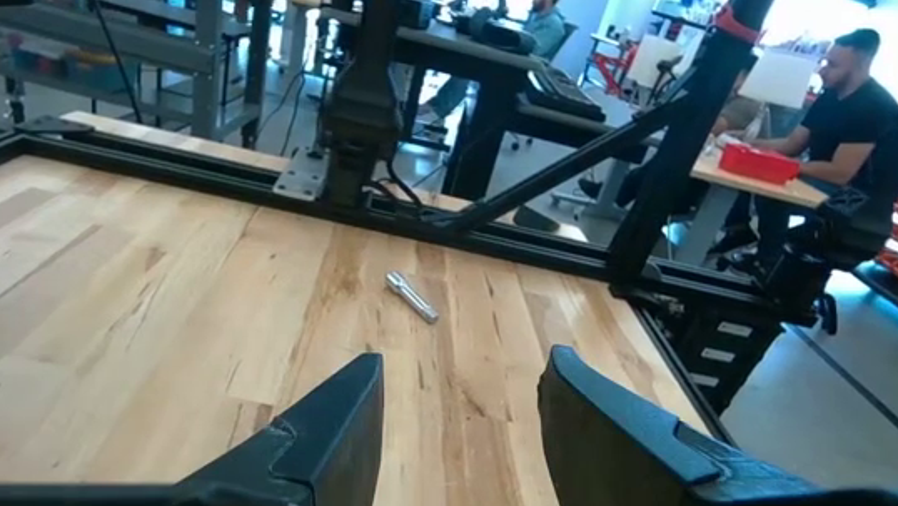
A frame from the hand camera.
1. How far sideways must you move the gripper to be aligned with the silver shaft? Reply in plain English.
Close to 2.8 cm left.
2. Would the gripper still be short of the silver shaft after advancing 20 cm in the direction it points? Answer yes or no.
yes
